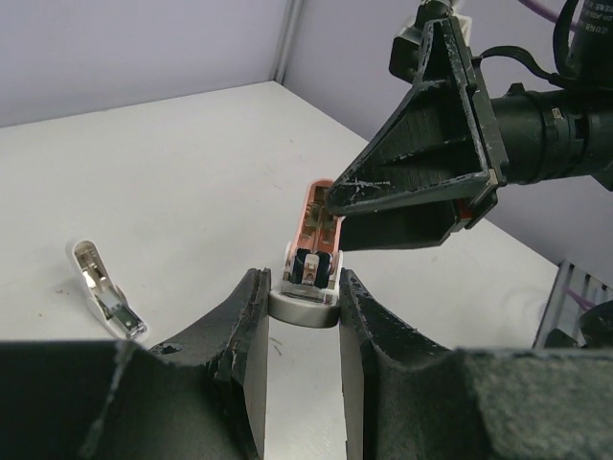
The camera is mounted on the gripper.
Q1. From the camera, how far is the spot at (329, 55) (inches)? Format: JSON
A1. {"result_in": 31.9}

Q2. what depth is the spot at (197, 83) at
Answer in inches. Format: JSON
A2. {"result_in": 28.9}

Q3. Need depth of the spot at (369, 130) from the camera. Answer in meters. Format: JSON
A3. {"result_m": 0.824}

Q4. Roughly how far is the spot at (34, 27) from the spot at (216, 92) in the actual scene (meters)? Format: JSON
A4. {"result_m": 0.322}

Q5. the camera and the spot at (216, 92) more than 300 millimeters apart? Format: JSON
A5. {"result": true}

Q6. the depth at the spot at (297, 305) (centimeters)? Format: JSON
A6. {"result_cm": 12.6}

